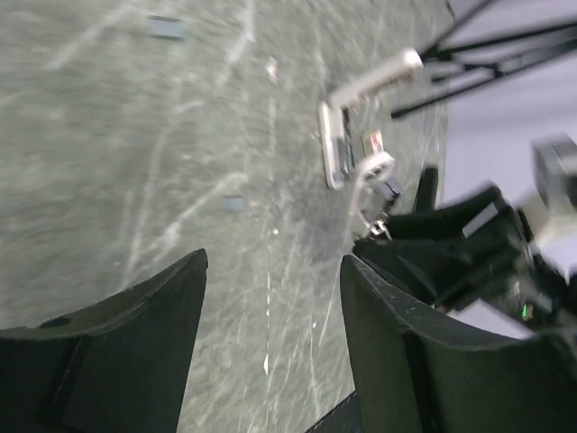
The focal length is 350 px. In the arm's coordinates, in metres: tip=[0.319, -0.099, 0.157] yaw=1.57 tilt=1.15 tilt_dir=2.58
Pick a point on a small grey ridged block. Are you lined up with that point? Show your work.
Small grey ridged block: pixel (165, 27)
Spot straight below the gripper: (118, 242)
Offset right in the image ~ 0.028 m
Offset up in the image ~ 0.157 m
Image right, in the arm's axes = (cos(yaw), sin(yaw)) = (cos(1.57), sin(1.57)) = (0.001, 1.000)
Image up, in the arm's axes = (-sin(yaw), cos(yaw)) = (-1.000, 0.001)
Move = offset right * image right + offset up * image up = 0.028 * (0.001, 1.000) + 0.157 * (-1.000, 0.001) = (-0.157, 0.028) m
Goal = tip + move = (0.319, -0.099) + (-0.157, 0.028) = (0.162, -0.071) m
Length of the move = sqrt((-0.157)**2 + 0.028**2) = 0.159 m
Lined up (within 0.02 m)? 0.159 >= 0.02, so no
